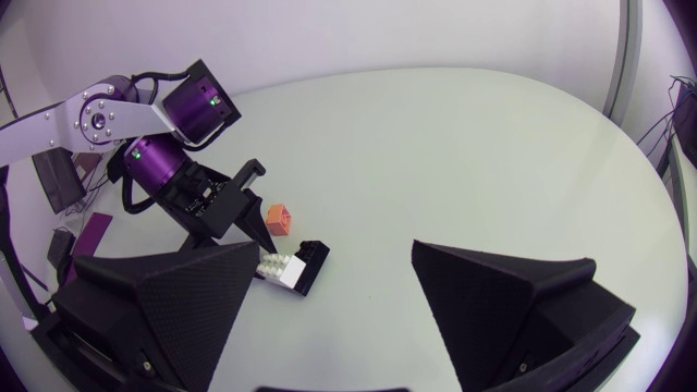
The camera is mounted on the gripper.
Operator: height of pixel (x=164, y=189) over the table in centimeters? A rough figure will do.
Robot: About 17 cm.
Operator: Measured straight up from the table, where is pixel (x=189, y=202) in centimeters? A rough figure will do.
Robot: About 16 cm.
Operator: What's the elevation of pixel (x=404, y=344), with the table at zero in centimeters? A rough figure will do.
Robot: About 0 cm.
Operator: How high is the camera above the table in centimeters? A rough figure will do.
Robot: About 26 cm.
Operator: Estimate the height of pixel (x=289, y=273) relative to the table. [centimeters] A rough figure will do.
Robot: About 4 cm.
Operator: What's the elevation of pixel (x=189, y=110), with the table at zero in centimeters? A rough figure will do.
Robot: About 21 cm.
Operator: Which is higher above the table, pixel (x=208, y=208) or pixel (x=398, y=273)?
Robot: Pixel (x=208, y=208).
